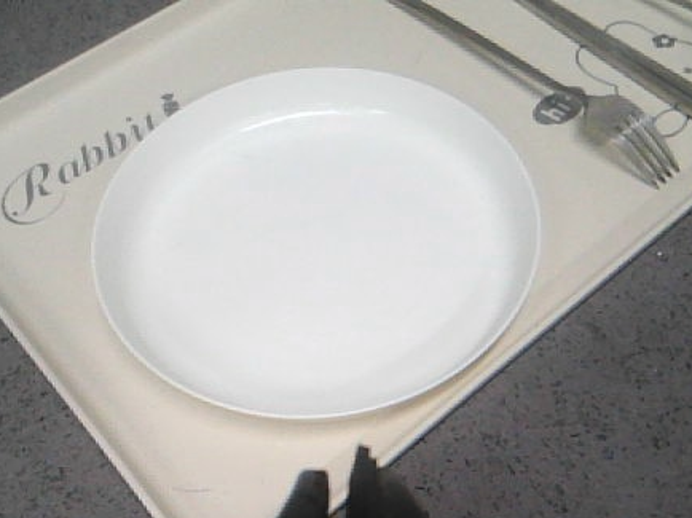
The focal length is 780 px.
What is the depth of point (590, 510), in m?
0.276
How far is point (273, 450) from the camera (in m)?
0.292
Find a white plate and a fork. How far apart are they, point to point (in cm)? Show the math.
White plate: pixel (316, 239), depth ≈ 34.1 cm
Fork: pixel (614, 120), depth ≈ 34.9 cm
Offset in the image plane ≈ 14.3 cm
Depth offset = 34.9 - 34.1 = 0.8 cm
Straight-line distance = √(offset in the image plane² + depth offset²) = √(14.3² + 0.8²) = 14.3 cm
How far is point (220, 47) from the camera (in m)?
0.414
